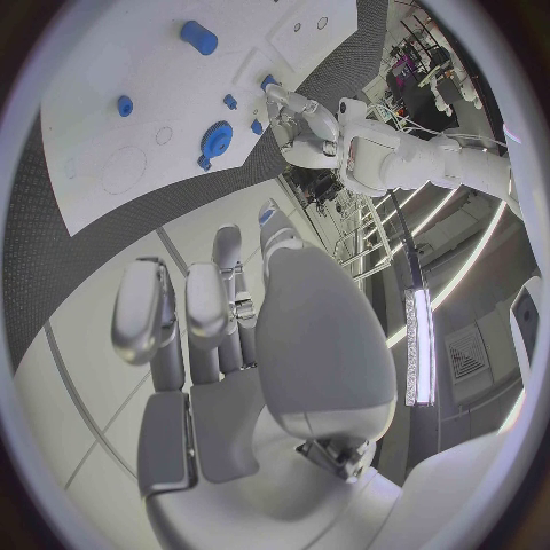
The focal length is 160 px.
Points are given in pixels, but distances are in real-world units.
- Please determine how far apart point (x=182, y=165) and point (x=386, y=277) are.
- Around 357.5 centimeters, point to point.
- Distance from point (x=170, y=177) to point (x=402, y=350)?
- ~272.3 centimeters
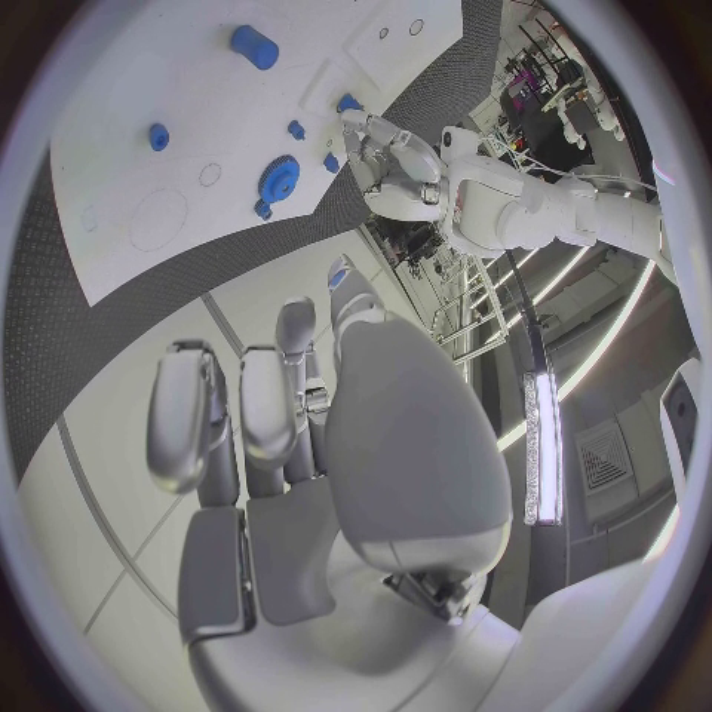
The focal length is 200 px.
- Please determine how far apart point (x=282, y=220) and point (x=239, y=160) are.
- Around 18.2 centimeters, point to point.
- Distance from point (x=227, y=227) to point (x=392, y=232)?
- ~192.9 centimeters
